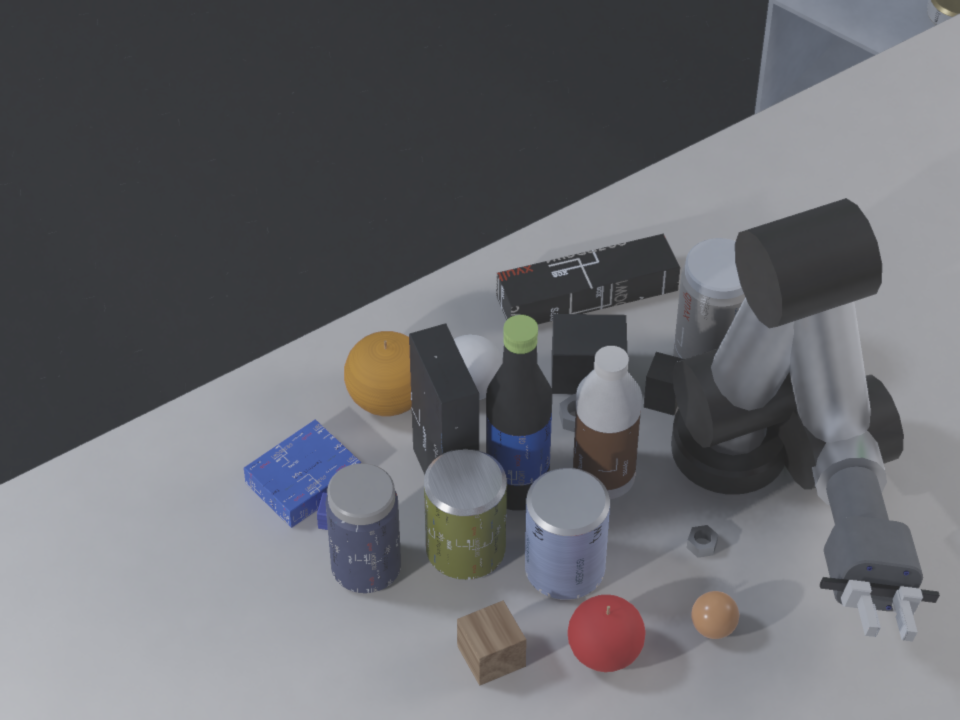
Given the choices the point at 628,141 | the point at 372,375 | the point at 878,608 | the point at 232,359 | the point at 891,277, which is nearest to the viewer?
the point at 878,608

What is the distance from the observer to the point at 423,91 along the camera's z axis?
382.6 cm

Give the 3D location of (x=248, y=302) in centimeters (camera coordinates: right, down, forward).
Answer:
(-34.7, -8.6, 354.1)

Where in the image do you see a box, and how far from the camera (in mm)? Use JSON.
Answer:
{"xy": [441, 396], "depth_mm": 2087}

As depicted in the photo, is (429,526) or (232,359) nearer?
(429,526)

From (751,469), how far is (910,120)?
0.539 m

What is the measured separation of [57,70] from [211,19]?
27.1cm

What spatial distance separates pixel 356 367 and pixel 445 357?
16.0cm

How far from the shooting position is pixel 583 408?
2.144m

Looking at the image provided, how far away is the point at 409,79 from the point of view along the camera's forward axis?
384.4cm

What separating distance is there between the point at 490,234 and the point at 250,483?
1.451 m

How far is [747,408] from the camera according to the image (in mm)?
2152

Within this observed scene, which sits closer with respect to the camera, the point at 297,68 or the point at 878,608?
the point at 878,608

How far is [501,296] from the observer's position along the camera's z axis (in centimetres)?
236.5

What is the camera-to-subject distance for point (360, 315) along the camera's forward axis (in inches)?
93.48

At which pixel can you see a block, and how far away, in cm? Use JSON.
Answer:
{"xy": [491, 642], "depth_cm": 207.6}

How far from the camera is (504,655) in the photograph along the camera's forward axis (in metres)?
2.081

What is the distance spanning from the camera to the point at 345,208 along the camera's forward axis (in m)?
3.663

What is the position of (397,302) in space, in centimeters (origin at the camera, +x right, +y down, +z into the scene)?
(-8.3, -5.8, 238.5)
